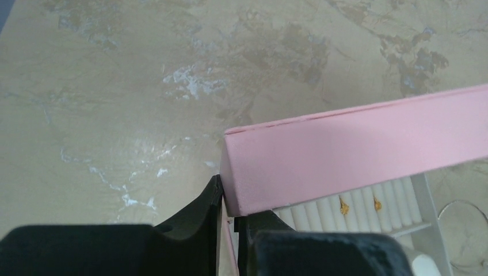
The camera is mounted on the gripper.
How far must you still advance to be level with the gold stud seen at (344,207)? About 50 mm.
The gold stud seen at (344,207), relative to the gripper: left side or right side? Right.
